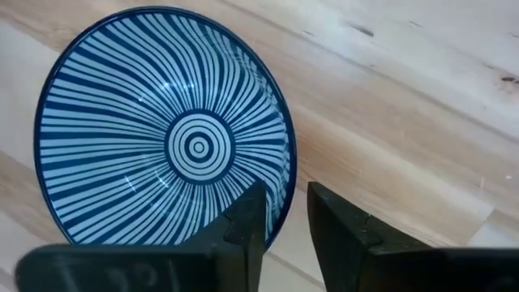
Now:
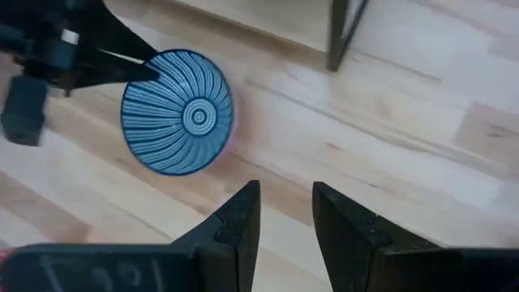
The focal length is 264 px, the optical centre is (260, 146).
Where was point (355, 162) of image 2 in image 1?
out of view
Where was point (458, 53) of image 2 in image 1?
out of view
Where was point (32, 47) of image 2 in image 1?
moved
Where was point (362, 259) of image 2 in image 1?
on the gripper
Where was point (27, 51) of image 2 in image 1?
moved
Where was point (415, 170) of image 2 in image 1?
out of view
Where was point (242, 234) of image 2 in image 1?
on the gripper
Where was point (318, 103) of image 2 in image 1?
out of view
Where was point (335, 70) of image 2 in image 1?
out of view
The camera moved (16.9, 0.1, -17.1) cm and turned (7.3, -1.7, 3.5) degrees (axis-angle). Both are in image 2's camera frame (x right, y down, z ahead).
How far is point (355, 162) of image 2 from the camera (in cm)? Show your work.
In image 1: out of view, so can't triangulate
Depth ≈ 26.4 cm
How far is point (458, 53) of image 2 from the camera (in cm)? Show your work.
In image 1: out of view, so can't triangulate
Depth ≈ 24.0 cm
